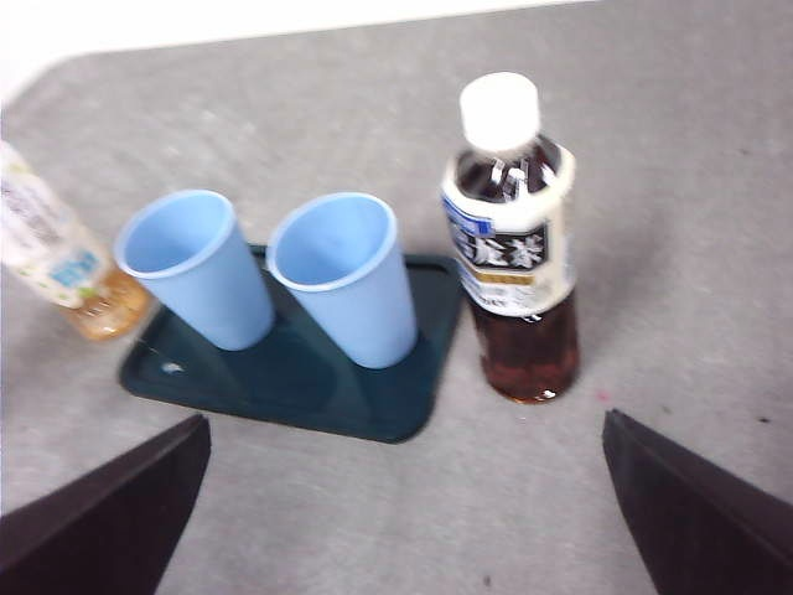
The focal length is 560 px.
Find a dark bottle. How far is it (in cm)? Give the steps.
Location: (514, 236)
Edges: (452, 238), (566, 236)
Size in pixels = √((566 - 452)² + (238 - 236)²) = 114 px
True size ≈ 5.3 cm
Depth = focal length × true size / size in pixels = 560 × 5.3 / 114 = 26.0 cm
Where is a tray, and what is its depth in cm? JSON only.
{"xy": [291, 372], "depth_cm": 42.2}
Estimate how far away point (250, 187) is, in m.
0.589
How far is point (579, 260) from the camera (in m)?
0.429
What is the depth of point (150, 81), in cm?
79.9
